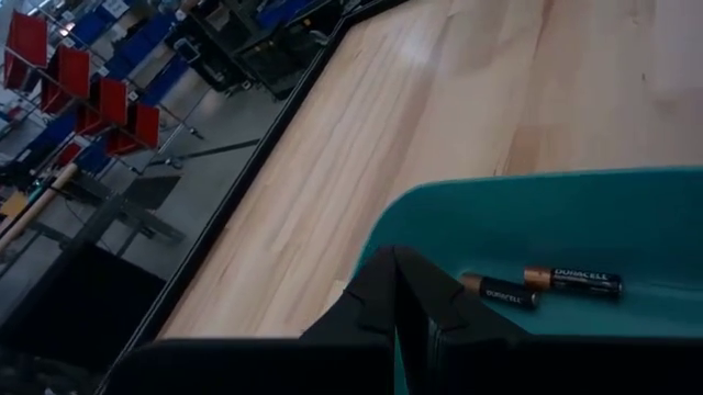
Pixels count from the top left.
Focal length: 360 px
1. Distance of the spot at pixel (142,20) from the lens? (in m) Roughly is fine.
The spot at pixel (142,20) sits about 4.4 meters away.
2. Which of these is closer to the viewer: the spot at pixel (320,216) or the spot at pixel (82,67)?
Going with the spot at pixel (320,216).
3. Quick one: depth of the spot at pixel (613,256)? (in m) Roughly is fine.
Roughly 0.2 meters.
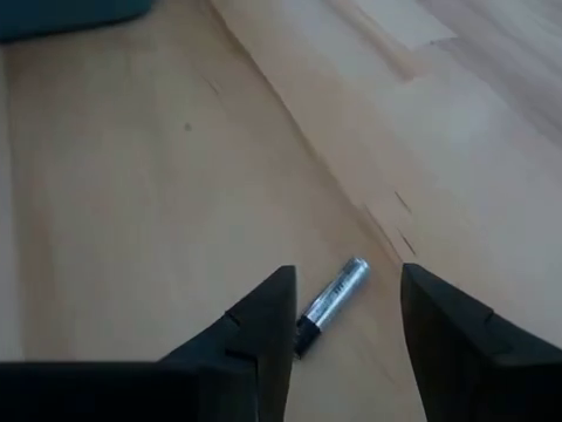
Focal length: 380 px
4. Distance of the spot at pixel (268,161) from the lens? (in m) Roughly is fine.
The spot at pixel (268,161) sits about 0.2 meters away.
5. Which of these is closer to the viewer: the spot at pixel (68,217) or the spot at pixel (546,80)?
Going with the spot at pixel (68,217).
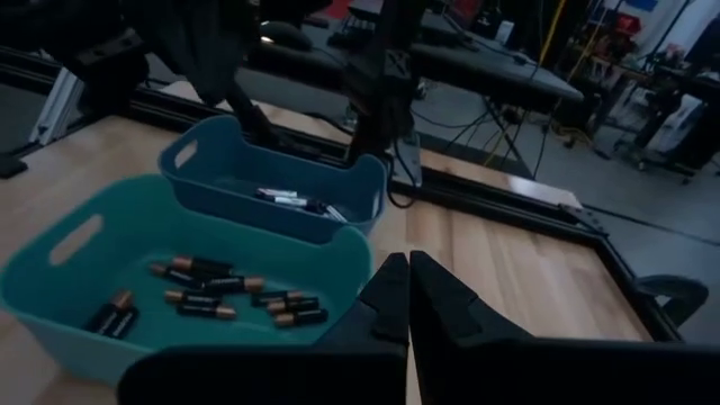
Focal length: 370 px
6. Distance of the spot at pixel (586,188) from the lens? (in m) Roughly is fine.
The spot at pixel (586,188) sits about 2.9 meters away.
7. Which of these is closer to the viewer: the spot at pixel (602,127) or the spot at pixel (358,178)?
Going with the spot at pixel (358,178).
